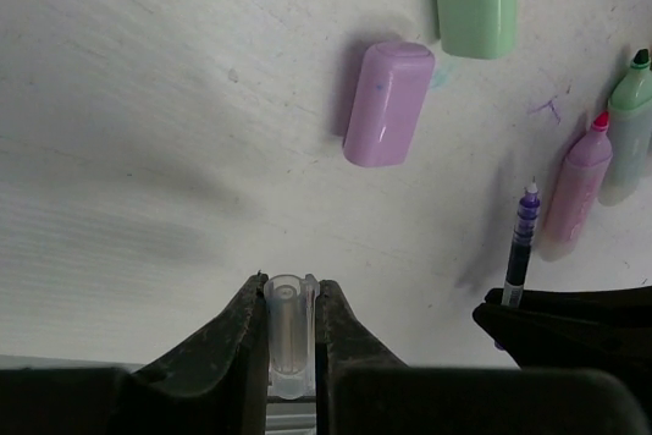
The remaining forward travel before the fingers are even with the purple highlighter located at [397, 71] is 4.7 cm.
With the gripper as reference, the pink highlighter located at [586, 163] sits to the right.
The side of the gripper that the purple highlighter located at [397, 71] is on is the right.
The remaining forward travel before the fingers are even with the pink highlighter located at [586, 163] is 9.4 cm.
